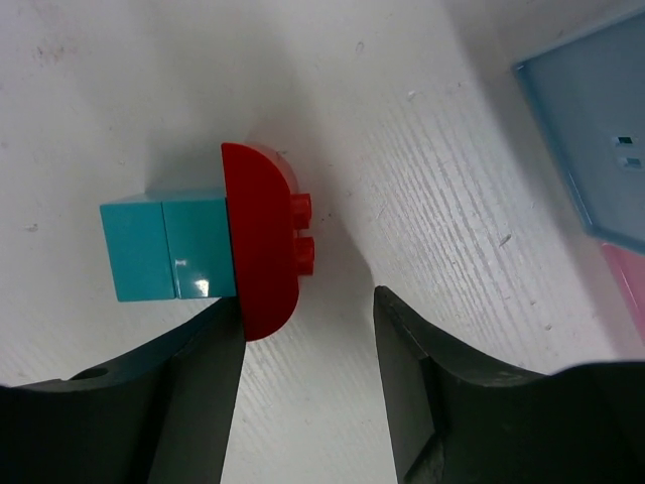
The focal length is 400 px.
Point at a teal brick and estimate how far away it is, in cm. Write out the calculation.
Location: (133, 221)
Endpoints: (129, 198), (144, 299)
Size in the image = √((144 - 129)² + (299 - 198)²) = 102 px
True size ≈ 3.2 cm
Depth = focal length × true size / size in the image = 400 × 3.2 / 102 = 12.5 cm
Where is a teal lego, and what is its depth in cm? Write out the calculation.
Location: (168, 239)
Endpoints: (109, 253), (228, 240)
Size in the image = √((228 - 109)² + (253 - 240)²) = 120 px
True size ≈ 3.8 cm
Depth = focal length × true size / size in the image = 400 × 3.8 / 120 = 12.7 cm
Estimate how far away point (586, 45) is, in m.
0.102
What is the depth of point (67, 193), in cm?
15.0
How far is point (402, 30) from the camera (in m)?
0.135
